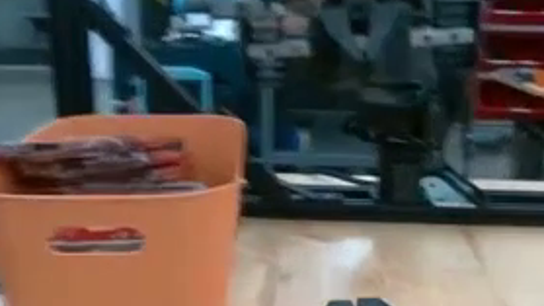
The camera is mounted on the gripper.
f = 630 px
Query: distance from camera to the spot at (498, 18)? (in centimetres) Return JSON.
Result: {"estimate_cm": 373.8}
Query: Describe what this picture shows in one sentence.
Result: An orange bin holding dark reddish, shiny items stands on a light wooden surface, with a black frame and a blurry, cluttered workspace behind it.
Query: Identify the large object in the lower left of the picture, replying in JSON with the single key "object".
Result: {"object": "orange bin"}
